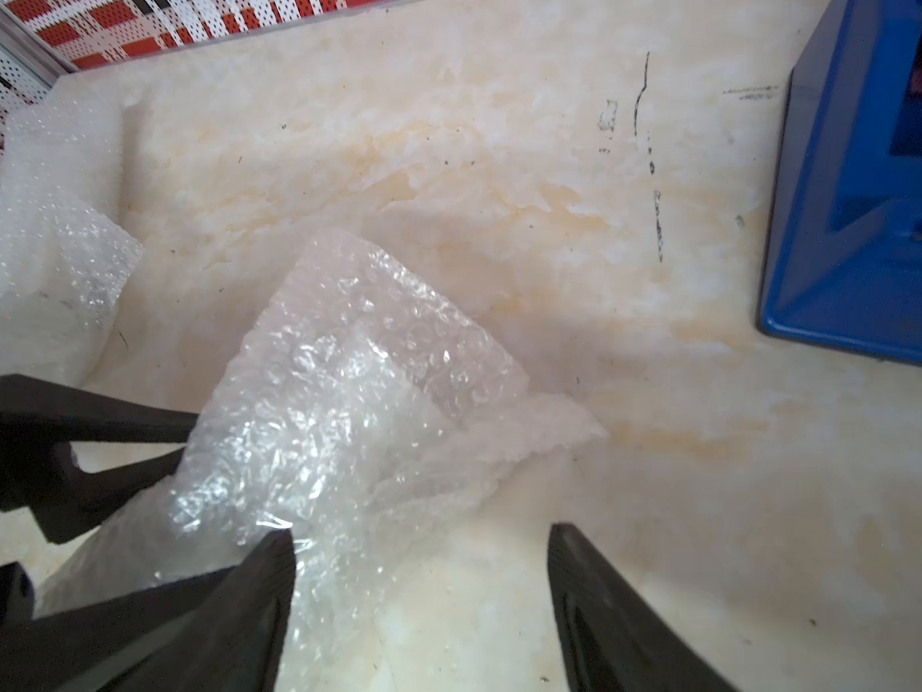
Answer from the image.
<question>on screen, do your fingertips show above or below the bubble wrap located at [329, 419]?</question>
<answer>below</answer>
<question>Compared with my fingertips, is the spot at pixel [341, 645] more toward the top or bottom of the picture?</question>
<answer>bottom</answer>
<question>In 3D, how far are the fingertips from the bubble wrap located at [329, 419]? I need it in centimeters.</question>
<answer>5.8</answer>
